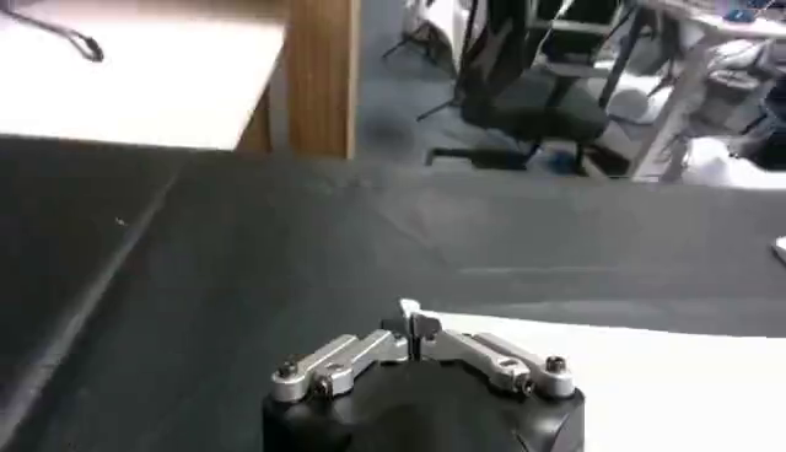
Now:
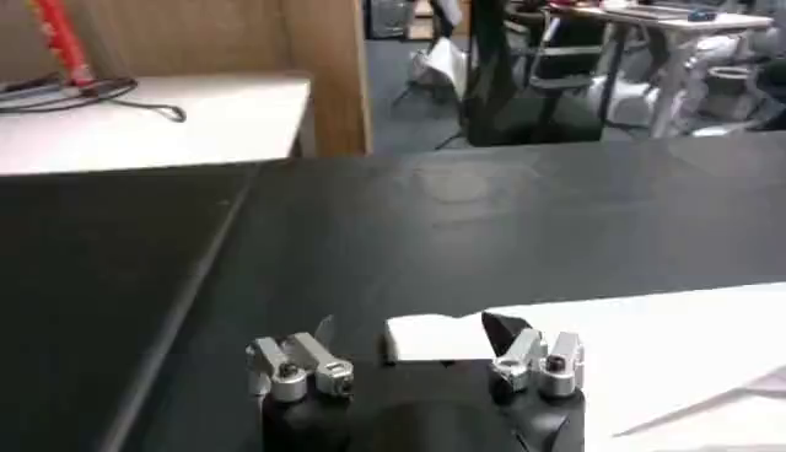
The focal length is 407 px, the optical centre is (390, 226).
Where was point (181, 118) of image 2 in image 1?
[98, 57]
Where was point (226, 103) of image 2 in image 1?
[171, 43]
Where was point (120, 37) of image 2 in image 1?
out of view
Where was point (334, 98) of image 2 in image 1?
[316, 53]
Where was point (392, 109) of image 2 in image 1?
[382, 62]
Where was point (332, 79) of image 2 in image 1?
[315, 24]
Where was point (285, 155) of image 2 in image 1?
[234, 140]
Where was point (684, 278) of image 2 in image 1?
out of view
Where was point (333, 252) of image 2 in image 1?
[274, 351]
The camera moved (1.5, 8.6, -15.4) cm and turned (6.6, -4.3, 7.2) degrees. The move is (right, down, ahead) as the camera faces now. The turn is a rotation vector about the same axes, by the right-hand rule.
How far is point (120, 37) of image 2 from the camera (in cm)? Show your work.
In image 1: out of view, so can't triangulate
Estimated depth ≈ 114.1 cm
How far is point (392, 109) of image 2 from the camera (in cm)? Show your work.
In image 1: (382, 62)
Lens distortion: small
Corrected for the turn = (382, 62) rotated by (-6.6, 4.3, -7.2) degrees = (395, 115)
Disparity in y = 115 - 109 = 6 px, too small to triangulate
Estimated depth ≈ 336.0 cm
